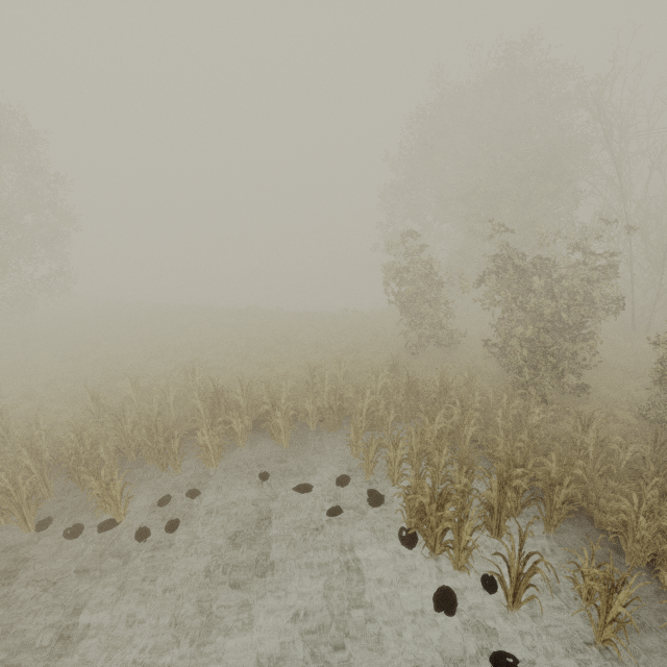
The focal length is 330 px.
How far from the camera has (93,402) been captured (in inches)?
424

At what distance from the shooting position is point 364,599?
6156 millimetres

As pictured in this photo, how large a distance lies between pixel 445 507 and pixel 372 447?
8.66ft

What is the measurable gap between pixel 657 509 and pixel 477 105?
2290cm

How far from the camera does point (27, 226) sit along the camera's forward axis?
18.9 m

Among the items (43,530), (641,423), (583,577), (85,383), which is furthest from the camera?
(85,383)

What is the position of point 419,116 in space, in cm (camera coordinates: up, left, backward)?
(1422, -563, -2183)

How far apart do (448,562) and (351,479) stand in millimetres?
2962

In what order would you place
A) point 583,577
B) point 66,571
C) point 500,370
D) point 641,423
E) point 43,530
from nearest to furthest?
1. point 583,577
2. point 66,571
3. point 43,530
4. point 641,423
5. point 500,370

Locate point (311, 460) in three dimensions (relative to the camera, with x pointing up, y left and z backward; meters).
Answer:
(-3.70, 0.66, -9.76)

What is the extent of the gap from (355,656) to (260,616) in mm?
1773

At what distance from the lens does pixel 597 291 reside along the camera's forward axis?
11.0m

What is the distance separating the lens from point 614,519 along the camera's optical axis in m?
6.50

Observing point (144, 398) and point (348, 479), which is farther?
point (144, 398)

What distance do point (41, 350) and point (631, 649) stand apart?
978 inches

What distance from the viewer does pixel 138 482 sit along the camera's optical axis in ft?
29.8

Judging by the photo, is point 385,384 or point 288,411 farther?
point 385,384

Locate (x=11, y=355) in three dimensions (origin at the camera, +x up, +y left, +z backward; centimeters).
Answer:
(-115, 1657, -1719)

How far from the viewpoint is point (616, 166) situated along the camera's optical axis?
15.6 meters

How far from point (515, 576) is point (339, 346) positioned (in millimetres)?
12371

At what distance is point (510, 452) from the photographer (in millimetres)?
8180

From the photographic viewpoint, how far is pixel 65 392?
1297 cm
